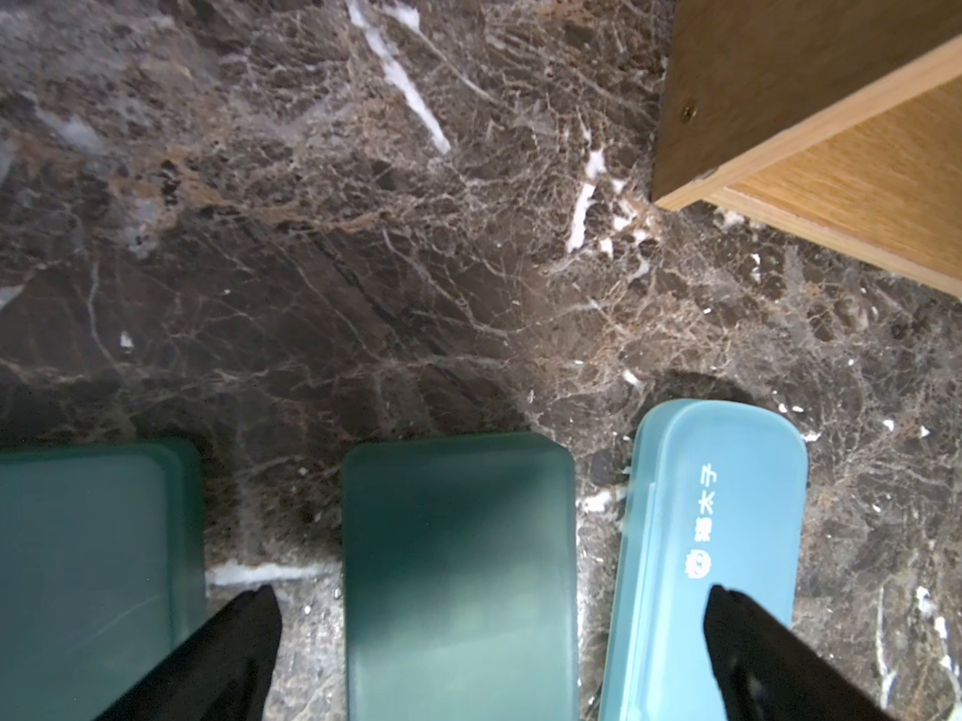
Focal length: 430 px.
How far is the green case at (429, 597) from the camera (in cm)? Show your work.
Actual span: about 6.6 cm
Edges: (346, 599), (576, 596)
Span in pixels = sqrt((576 - 346)^2 + (599 - 596)^2) = 230 px
Distance = focal length * actual span / span in pixels = 430 * 6.6 / 230 = 12.3 cm
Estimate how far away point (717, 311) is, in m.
0.181
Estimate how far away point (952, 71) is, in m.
0.089
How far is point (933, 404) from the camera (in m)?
0.226
